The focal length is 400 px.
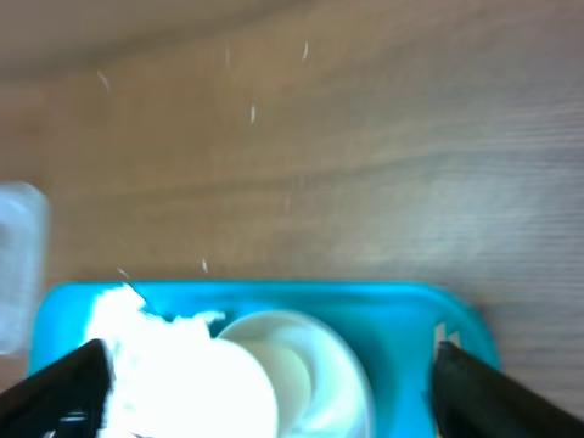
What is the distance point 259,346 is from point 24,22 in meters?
0.487

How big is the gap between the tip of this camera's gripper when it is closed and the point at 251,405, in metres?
0.134

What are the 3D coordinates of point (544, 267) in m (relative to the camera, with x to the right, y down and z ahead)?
(0.154, 0.029, 0.248)

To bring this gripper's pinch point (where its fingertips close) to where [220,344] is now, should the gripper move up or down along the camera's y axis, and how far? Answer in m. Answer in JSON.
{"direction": "down", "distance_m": 0.039}

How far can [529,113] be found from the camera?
0.263 meters

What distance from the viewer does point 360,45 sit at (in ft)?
1.036

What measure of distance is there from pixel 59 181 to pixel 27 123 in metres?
0.113

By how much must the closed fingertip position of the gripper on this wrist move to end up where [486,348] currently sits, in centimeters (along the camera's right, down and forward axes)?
(12.3, 4.4, 15.0)

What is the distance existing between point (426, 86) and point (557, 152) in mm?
95

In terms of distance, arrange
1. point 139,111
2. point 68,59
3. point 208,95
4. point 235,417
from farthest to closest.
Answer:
point 68,59 > point 139,111 > point 208,95 > point 235,417

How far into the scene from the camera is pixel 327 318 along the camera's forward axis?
292 mm

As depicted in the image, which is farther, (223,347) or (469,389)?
(223,347)

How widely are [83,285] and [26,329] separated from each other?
111mm

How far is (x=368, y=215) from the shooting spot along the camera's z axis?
29.4 cm

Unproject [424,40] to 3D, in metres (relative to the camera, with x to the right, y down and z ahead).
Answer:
(0.097, -0.132, 0.297)

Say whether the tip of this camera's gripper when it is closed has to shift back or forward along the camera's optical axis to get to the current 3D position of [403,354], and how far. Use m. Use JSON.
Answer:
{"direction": "forward", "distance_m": 0.174}

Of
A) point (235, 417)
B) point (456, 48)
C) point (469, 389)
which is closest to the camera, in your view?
point (469, 389)

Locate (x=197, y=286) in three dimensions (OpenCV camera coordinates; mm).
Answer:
(-80, 57, 329)

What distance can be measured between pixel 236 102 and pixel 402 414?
280mm

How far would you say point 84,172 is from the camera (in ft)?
1.394

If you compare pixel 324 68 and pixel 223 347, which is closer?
pixel 223 347

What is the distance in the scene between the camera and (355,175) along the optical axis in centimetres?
30.2

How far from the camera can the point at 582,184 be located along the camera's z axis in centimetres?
24.7

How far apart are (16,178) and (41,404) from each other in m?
0.518

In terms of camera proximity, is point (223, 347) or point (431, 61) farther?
point (431, 61)

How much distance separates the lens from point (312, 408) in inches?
9.70

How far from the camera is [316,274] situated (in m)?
0.303
